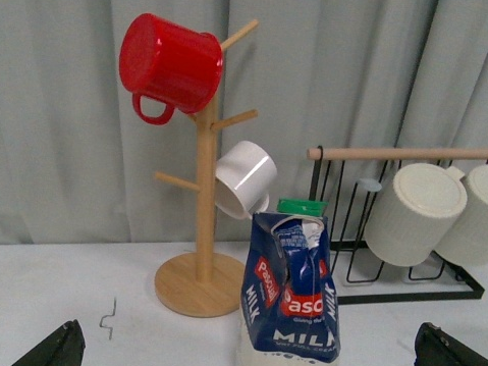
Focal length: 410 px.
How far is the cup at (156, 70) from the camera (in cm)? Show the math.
Physical span ≈ 8.9 cm
Edge pixels: (119, 58), (215, 90)
Span in pixels = sqrt((215 - 119)^2 + (90 - 58)^2) = 101 px
Distance from the camera = focal length * physical span / span in pixels = 410 * 8.9 / 101 = 36.1 cm
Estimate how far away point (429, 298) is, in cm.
51.3
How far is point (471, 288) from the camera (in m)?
0.531
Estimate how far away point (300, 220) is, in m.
0.256
